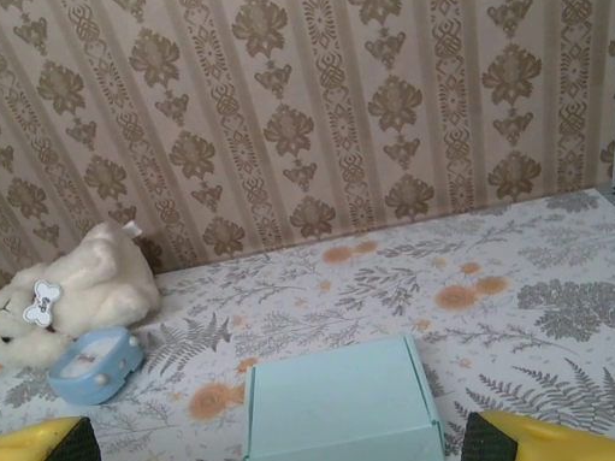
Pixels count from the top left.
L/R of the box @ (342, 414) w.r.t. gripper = right
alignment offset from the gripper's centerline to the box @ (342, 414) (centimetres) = right by 5.3 and down by 19.7
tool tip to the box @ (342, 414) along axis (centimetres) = 21.3
